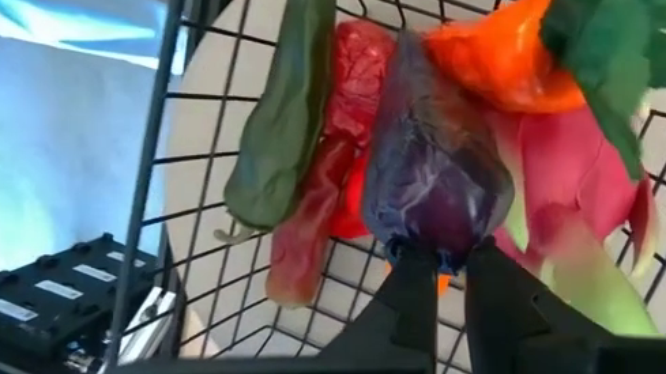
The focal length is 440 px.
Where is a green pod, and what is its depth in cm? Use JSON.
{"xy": [285, 119], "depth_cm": 20.2}
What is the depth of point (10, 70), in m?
1.212
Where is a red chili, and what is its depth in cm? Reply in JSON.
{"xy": [301, 234], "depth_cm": 23.6}
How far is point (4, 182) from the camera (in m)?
1.285
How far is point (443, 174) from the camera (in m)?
0.103
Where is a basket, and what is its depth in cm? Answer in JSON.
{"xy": [247, 329], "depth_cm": 32.1}
